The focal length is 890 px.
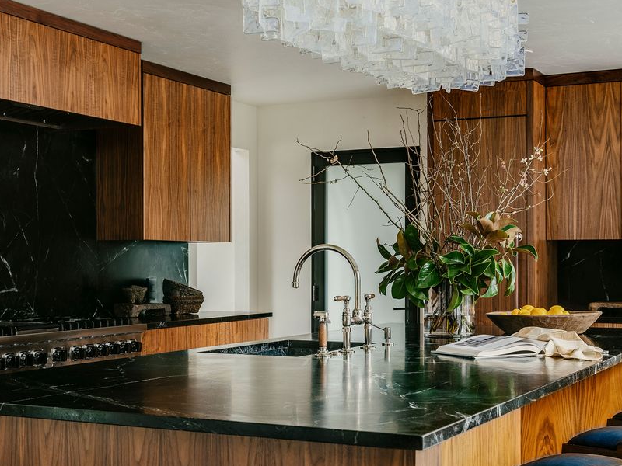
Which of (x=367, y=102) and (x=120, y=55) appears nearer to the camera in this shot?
(x=120, y=55)

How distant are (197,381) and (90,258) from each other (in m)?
3.34

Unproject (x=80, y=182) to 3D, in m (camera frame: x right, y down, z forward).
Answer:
(-1.42, -0.31, 5.46)

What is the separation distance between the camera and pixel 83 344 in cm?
448

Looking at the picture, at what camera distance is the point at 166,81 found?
5502 mm

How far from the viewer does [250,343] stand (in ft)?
11.7

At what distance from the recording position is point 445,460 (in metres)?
2.46

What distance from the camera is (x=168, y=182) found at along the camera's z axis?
5.58m

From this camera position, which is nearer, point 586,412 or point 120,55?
point 586,412

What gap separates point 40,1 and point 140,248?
2147 millimetres

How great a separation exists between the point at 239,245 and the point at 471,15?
164 inches

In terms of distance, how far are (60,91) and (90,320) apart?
3.96ft

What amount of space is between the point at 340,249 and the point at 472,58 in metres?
0.92

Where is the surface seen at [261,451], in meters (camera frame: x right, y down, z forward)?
(-0.10, 0.43, 1.76)

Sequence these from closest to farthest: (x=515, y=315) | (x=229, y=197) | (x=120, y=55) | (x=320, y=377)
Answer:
(x=320, y=377), (x=515, y=315), (x=120, y=55), (x=229, y=197)

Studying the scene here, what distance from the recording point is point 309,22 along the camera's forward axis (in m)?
2.73

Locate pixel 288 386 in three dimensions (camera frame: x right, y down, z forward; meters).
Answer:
(-0.06, 0.38, 2.22)

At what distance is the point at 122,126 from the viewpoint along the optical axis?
5.09 meters

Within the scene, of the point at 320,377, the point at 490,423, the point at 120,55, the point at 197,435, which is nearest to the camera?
the point at 197,435

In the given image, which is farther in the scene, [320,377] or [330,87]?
[330,87]

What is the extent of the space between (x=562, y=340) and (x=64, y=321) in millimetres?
2833

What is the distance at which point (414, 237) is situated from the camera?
12.1 feet

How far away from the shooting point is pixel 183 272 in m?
6.34
